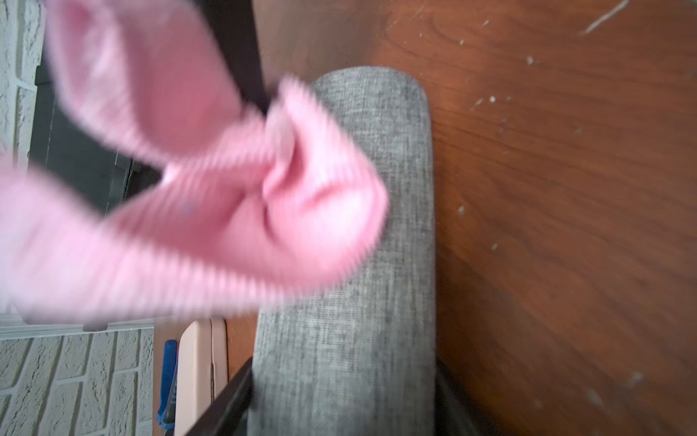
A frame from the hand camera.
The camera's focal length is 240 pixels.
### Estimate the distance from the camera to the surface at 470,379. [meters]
0.086

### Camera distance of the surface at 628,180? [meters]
0.066

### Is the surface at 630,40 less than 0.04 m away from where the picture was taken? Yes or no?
No

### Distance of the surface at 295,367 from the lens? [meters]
0.077

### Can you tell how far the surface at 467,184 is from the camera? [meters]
0.097

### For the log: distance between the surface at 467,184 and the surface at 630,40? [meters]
0.056

